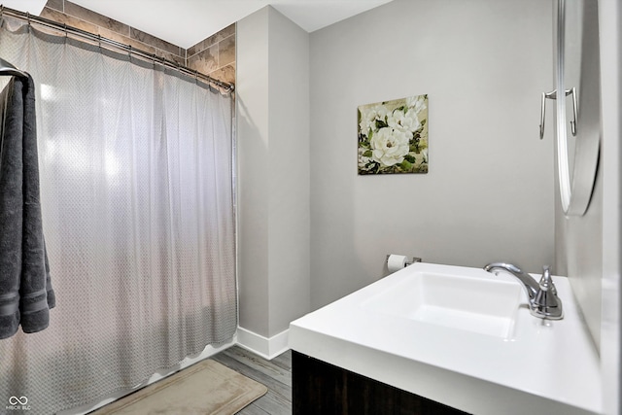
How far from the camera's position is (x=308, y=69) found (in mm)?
2543

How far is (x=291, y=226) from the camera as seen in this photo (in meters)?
2.38

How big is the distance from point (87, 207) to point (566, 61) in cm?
204

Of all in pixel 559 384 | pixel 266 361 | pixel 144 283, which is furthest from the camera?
pixel 266 361

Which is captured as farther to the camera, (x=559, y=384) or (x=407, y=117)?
(x=407, y=117)

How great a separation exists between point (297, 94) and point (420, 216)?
132 cm

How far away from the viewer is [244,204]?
2.37m

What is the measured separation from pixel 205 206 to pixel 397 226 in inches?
53.3

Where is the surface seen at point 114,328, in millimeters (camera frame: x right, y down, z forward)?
(-1073, 662, 1682)

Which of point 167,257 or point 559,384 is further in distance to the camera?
point 167,257

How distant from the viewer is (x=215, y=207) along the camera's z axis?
2.25 m

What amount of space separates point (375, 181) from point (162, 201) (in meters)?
1.43

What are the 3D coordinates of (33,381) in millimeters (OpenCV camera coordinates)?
(-1267, 795, 1409)

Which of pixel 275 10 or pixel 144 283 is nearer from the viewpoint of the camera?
pixel 144 283

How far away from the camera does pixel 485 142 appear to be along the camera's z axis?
70.8 inches

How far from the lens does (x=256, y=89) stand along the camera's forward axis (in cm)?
226

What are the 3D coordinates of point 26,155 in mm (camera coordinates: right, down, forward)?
(-1006, -186, 1092)

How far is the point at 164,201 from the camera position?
1.94 m

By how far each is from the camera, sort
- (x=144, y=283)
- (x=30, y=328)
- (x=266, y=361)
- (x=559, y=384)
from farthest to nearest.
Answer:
(x=266, y=361) > (x=144, y=283) > (x=30, y=328) > (x=559, y=384)

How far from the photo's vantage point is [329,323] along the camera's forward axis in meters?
0.83

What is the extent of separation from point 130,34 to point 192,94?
87cm

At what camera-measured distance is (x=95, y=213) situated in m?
1.62

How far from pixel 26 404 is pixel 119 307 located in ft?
1.68
